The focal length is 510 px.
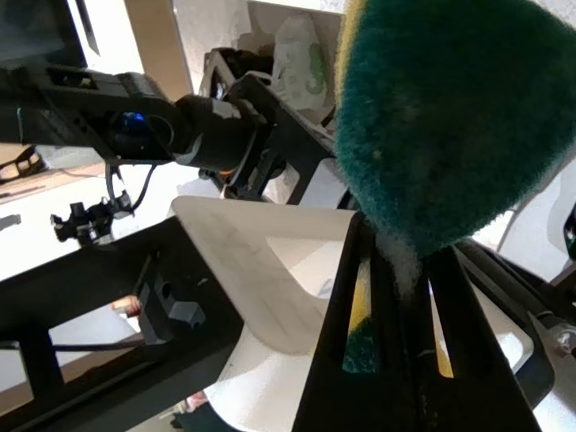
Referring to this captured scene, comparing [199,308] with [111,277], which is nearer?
[199,308]

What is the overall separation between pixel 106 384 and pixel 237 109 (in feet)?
1.508

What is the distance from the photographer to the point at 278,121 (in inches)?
24.42

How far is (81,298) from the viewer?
29.3cm

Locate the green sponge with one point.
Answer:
[454,115]

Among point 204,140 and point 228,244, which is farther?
point 204,140

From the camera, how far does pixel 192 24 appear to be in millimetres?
3152

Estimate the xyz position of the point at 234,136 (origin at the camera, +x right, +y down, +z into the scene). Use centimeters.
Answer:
(-6.2, -9.3, 62.1)

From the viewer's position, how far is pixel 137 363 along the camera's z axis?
0.234 meters

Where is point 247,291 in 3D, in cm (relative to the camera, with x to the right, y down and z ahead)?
(-2.1, 4.0, 27.2)

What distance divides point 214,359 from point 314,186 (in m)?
0.326

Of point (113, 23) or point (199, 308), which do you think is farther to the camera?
point (113, 23)

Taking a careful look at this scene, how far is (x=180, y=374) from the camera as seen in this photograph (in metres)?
0.244

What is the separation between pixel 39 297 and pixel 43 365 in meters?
0.035

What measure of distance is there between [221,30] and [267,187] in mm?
2371

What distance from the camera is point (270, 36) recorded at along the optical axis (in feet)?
7.555

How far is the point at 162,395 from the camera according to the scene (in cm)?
24.5

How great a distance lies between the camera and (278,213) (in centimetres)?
36.7
